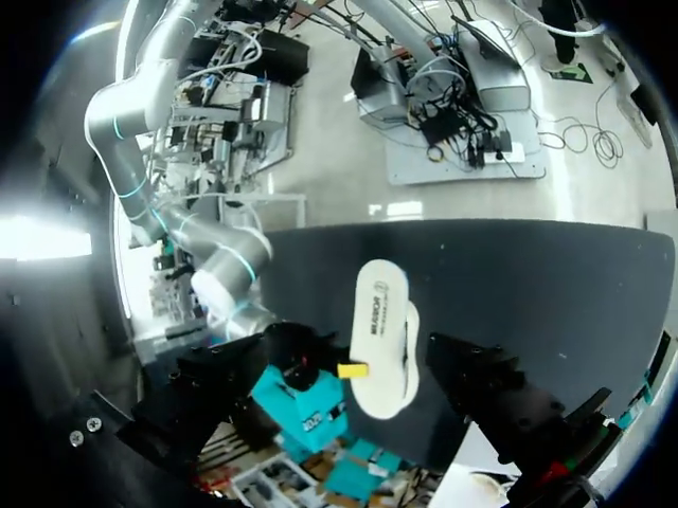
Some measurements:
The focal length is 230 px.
The surface at <175, 156> appears at a camera distance of 95.8 inches.
From where the picture was taken, the insole at <378, 312> is about 10.2 inches away.
The camera is separated from the surface at <485, 315> by 12.2 inches.
